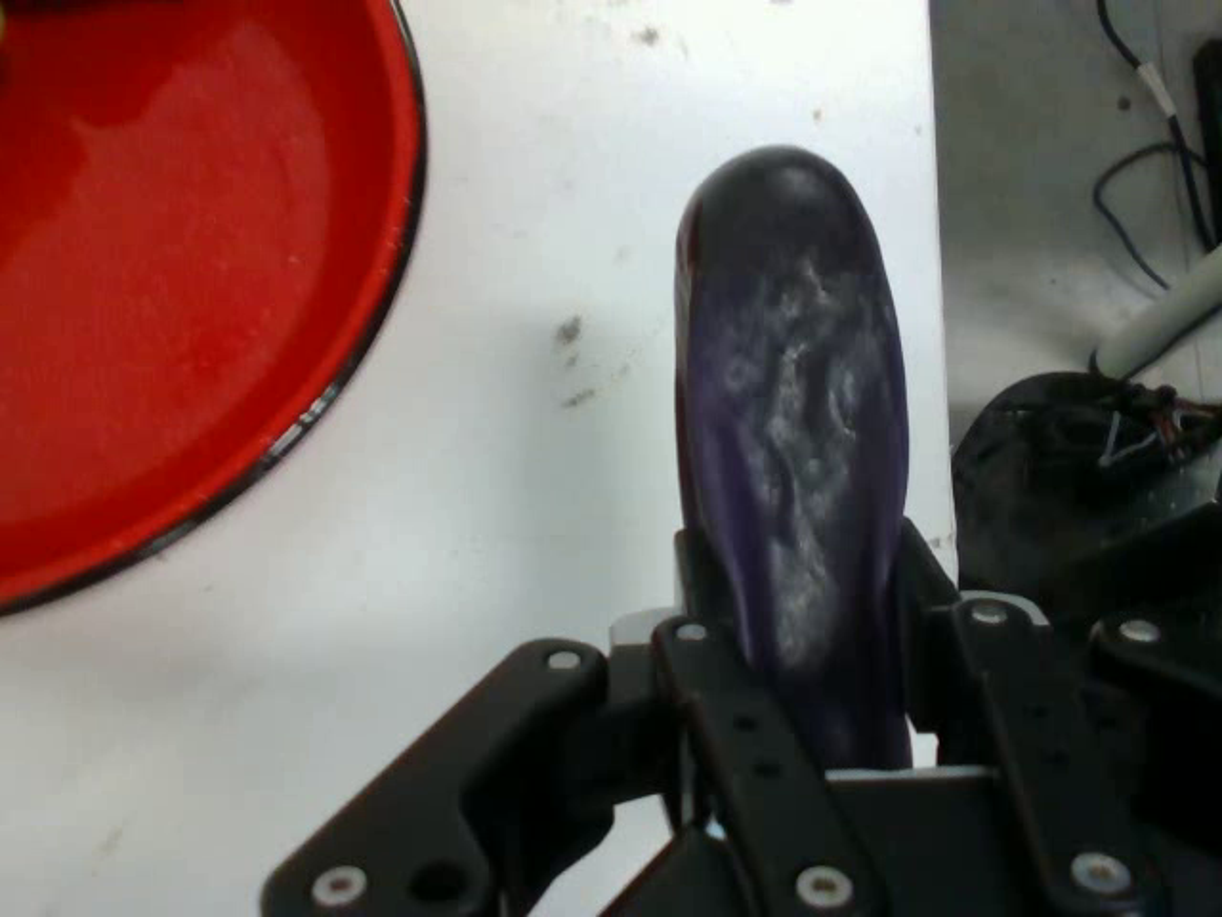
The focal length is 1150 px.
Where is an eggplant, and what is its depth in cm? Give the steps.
Pixel: (800, 461)
Opposite edges: (678, 458), (908, 455)
Size in pixels = √((908 - 678)² + (458 - 455)²) = 230 px
Actual size ≈ 3.6 cm
Distance = focal length · actual size / size in pixels = 1150 · 3.6 / 230 = 18.0 cm
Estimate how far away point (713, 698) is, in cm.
12.8
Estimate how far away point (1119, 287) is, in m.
0.994
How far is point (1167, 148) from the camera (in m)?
1.037
